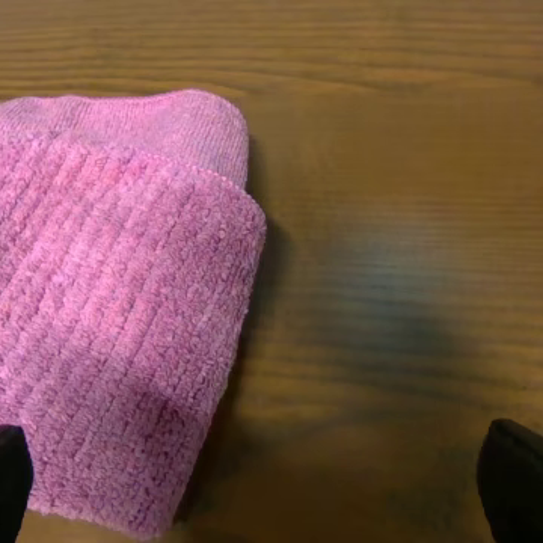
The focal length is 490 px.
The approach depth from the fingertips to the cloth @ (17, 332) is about 6 cm.
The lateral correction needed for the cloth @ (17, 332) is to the left.
